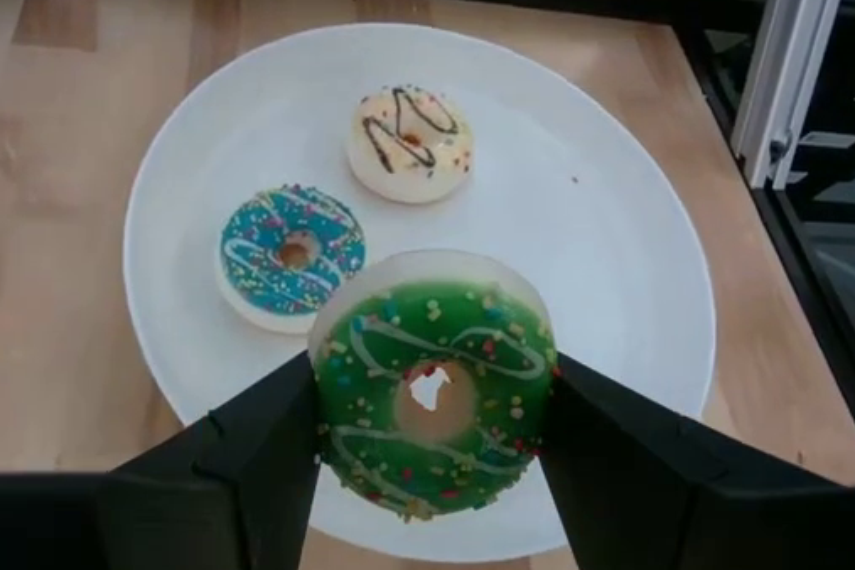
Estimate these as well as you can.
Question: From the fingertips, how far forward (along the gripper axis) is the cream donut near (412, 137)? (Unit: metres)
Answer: In the gripper's forward direction, the gap from the tips to the cream donut near (412, 137) measures 0.111 metres.

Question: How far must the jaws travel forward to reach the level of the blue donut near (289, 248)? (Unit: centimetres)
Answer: The blue donut near (289, 248) lies ahead of the gripper tips, along the gripper axis, by 6.8 centimetres.

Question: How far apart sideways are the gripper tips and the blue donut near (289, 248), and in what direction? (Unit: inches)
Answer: The TCP must translate sideways to align with the blue donut near (289, 248), by 1.5 inches left.

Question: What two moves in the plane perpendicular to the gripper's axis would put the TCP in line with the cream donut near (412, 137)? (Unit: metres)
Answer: To line the gripper up with the cream donut near (412, 137) in its own frame, it should move 0.001 metres right and 0.036 metres up.

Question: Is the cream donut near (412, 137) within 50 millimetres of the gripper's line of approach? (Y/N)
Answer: Y

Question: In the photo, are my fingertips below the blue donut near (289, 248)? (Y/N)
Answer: Y.

